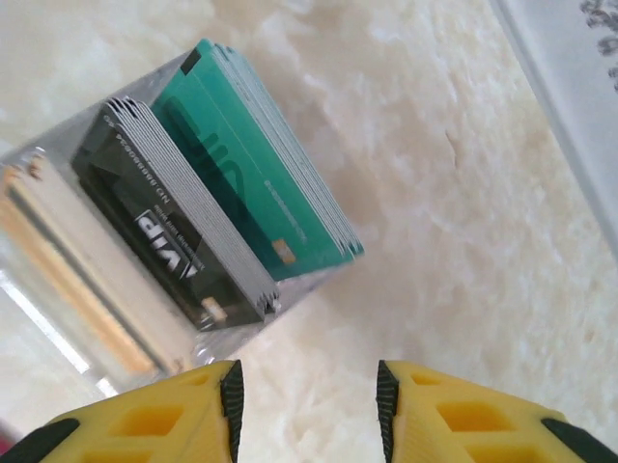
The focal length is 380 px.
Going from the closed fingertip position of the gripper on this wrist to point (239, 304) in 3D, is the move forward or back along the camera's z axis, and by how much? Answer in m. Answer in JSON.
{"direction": "forward", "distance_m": 0.050}

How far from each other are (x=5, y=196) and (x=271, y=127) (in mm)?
94

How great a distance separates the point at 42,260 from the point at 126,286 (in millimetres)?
36

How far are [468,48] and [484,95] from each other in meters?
0.038

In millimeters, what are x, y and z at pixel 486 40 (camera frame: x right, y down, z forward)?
(142, -157, 303)

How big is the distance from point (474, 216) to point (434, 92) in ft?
0.319

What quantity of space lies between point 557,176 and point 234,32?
0.298 metres

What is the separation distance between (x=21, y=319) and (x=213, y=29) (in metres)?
0.171

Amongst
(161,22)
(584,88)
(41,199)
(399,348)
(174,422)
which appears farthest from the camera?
(584,88)

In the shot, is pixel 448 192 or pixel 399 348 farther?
pixel 448 192

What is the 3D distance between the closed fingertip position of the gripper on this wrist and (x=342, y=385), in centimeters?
15.0

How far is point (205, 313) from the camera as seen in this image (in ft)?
0.521

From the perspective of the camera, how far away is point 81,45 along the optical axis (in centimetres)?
17.8

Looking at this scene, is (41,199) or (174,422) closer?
(174,422)

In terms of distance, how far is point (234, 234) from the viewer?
136 millimetres

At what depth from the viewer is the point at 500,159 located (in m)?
0.303

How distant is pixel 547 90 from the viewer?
33.8 centimetres

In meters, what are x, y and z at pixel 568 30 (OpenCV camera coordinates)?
(0.218, -0.173, 0.316)

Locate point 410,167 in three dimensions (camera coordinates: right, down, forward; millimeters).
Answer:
(70, -47, 262)

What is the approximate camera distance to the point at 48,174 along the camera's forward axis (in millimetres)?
123

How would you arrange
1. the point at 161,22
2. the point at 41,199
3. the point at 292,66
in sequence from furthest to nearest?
the point at 292,66 → the point at 161,22 → the point at 41,199

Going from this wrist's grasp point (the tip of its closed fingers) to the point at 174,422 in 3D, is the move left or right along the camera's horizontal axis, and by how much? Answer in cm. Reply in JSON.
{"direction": "left", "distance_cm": 2.4}

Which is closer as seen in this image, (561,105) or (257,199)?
(257,199)

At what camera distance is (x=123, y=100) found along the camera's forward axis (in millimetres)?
124

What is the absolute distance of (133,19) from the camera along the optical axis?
0.188 m

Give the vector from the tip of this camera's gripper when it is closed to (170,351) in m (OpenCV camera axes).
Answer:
(-0.051, 0.007, 0.043)

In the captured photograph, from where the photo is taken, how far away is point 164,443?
58 millimetres
